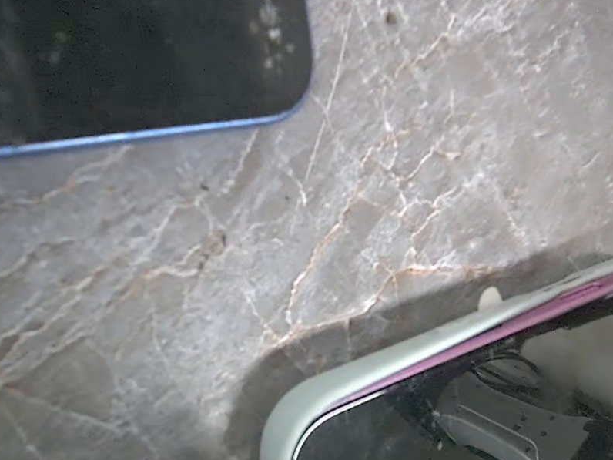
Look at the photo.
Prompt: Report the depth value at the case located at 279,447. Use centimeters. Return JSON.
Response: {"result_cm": 10}

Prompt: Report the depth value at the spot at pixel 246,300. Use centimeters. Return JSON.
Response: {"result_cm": 10}

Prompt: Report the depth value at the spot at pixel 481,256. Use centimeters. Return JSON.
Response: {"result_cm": 14}

